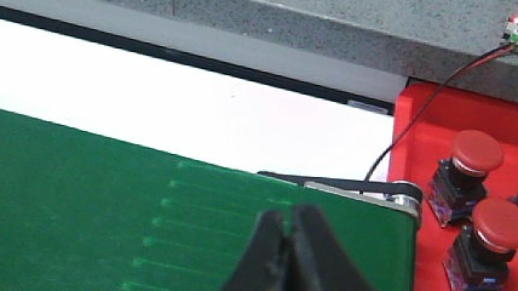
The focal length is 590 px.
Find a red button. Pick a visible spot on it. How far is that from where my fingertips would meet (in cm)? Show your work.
Where the fingertips would meet: pixel (299, 256), depth ≈ 11.7 cm
Red button: pixel (477, 152), depth ≈ 42.8 cm
Forward = object depth − fingertip depth = 42.8 − 11.7 = 31.1 cm
Right of the fingertips ≈ 13.5 cm
Down from the fingertips ≈ 1.1 cm
Distance = √(forward² + right² + down²) = √(31.1² + 13.5² + 1.1²) = 33.9 cm
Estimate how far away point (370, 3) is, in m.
0.53
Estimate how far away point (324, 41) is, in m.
0.52
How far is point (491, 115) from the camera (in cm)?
53.0
